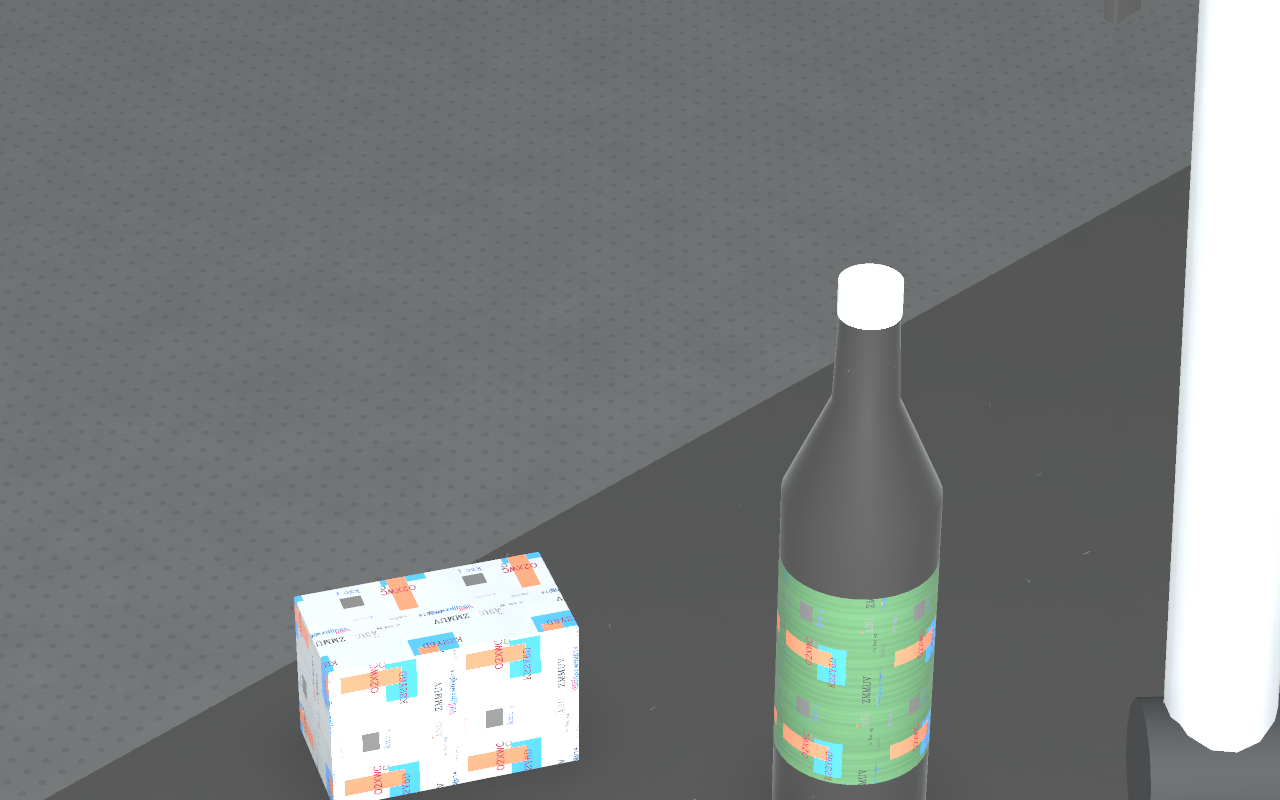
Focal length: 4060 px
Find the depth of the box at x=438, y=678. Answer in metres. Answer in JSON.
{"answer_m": 1.97}

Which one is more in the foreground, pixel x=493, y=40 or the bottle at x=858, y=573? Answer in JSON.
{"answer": "bottle at x=858, y=573"}

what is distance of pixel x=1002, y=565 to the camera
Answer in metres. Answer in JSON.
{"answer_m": 2.17}

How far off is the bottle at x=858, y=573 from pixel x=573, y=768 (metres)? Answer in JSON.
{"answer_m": 0.22}

